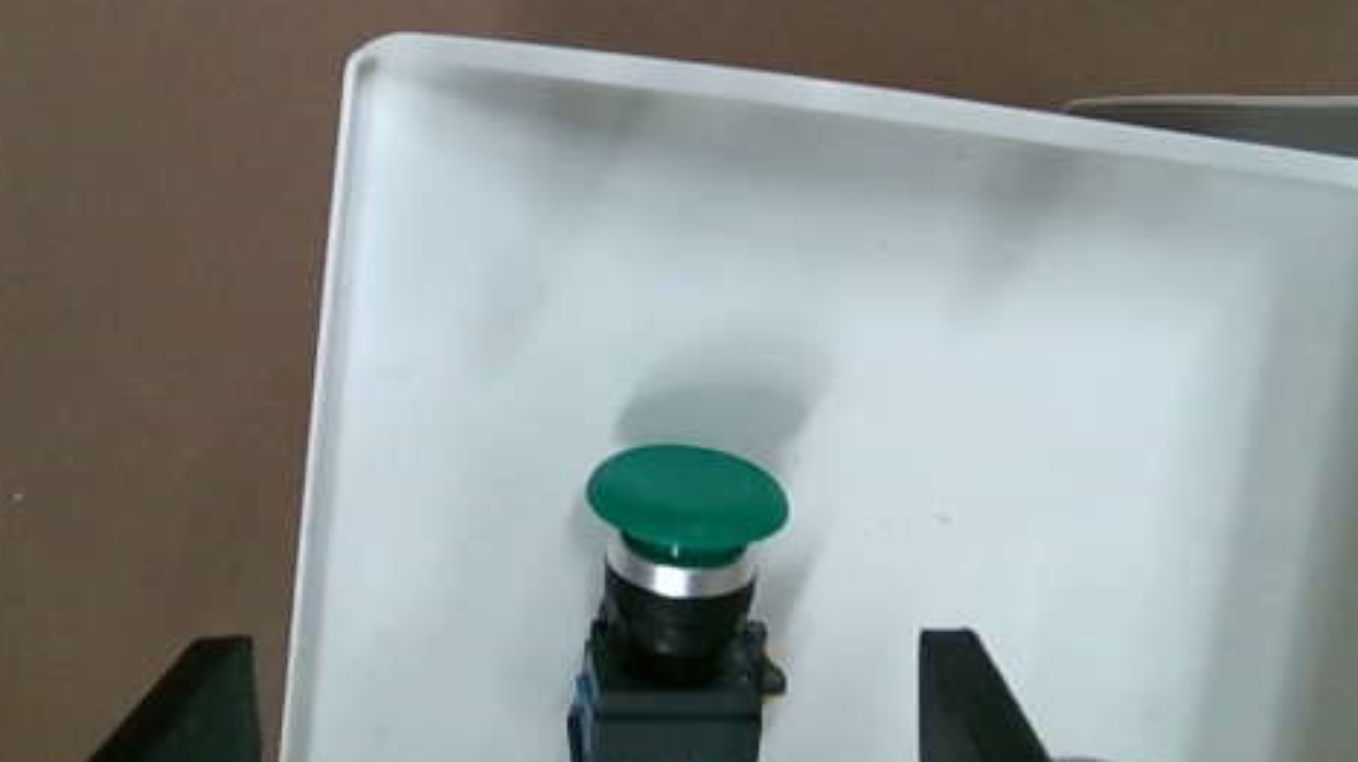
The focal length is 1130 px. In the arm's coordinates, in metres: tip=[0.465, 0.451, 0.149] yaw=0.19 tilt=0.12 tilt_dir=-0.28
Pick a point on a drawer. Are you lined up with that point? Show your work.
Drawer: at (452, 414)
Going straight down, the gripper lands at: (569, 480)
Gap right in the picture ≈ -0.022 m
Gap up in the picture ≈ 0.017 m
Picture right, in the arm's axes = (cos(yaw), sin(yaw)) = (cos(0.19), sin(0.19)) = (0.982, 0.189)
Picture up, in the arm's axes = (-sin(yaw), cos(yaw)) = (-0.189, 0.982)
Move = gap right × picture right + gap up × picture up = -0.022 × (0.982, 0.189) + 0.017 × (-0.189, 0.982) = (-0.025, 0.013) m
Target = tip + move = (0.465, 0.451) + (-0.025, 0.013) = (0.440, 0.464) m
Length of the move = √((-0.025)² + 0.013²) = 0.028 m
Lined up (within 0.02 m)? 0.028 ≥ 0.02, so no
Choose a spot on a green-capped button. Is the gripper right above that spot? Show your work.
Green-capped button: at (684, 661)
Going straight down, the gripper lands at: (569, 480)
Gap right in the picture ≈ 0.020 m
Gap up in the picture ≈ -0.026 m
Picture right, in the arm's axes = (cos(yaw), sin(yaw)) = (cos(0.19), sin(0.19)) = (0.982, 0.189)
Picture up, in the arm's axes = (-sin(yaw), cos(yaw)) = (-0.189, 0.982)
Move = gap right × picture right + gap up × picture up = 0.020 × (0.982, 0.189) + (-0.026) × (-0.189, 0.982) = (0.025, -0.022) m
Target = tip + move = (0.465, 0.451) + (0.025, -0.022) = (0.490, 0.429) m
Length of the move = √(0.025² + (-0.022)²) = 0.033 m
Lined up (within 0.02 m)? 0.033 ≥ 0.02, so no
